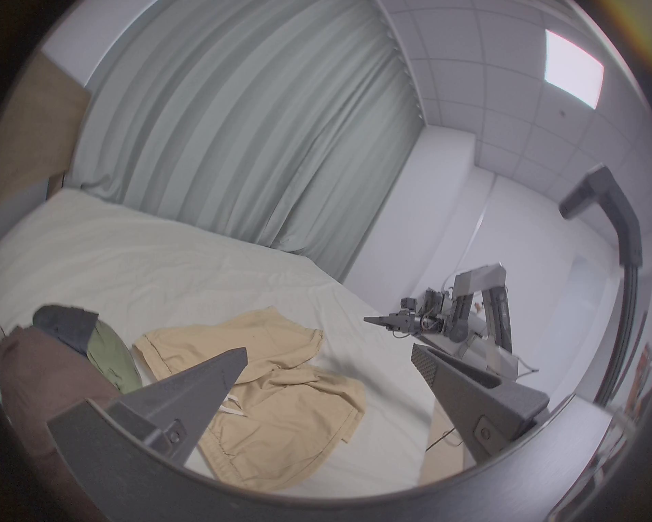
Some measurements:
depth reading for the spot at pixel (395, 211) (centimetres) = 219
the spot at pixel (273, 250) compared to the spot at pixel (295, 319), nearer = spot at pixel (295, 319)
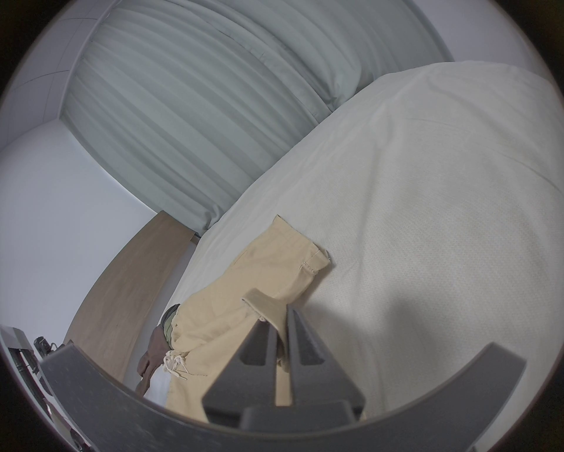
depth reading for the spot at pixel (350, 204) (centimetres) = 20
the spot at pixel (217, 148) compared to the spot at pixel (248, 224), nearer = spot at pixel (248, 224)
